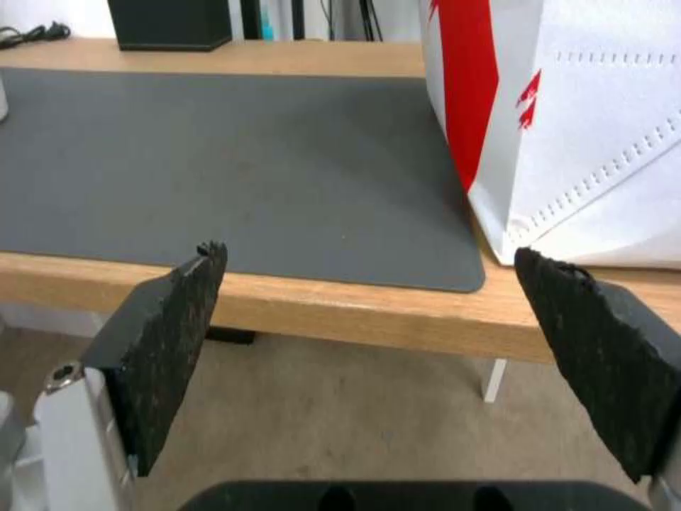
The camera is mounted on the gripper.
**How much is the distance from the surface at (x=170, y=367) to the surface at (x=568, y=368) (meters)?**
0.11

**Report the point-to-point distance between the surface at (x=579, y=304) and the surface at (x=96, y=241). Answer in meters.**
0.32

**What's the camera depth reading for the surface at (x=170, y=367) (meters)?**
0.09

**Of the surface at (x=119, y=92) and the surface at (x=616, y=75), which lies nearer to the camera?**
surface at (x=616, y=75)

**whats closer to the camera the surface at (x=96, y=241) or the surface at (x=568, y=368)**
surface at (x=568, y=368)

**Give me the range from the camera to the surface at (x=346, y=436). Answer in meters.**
1.06

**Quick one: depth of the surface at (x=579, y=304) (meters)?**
0.09

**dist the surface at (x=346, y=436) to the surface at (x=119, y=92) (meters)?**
0.88

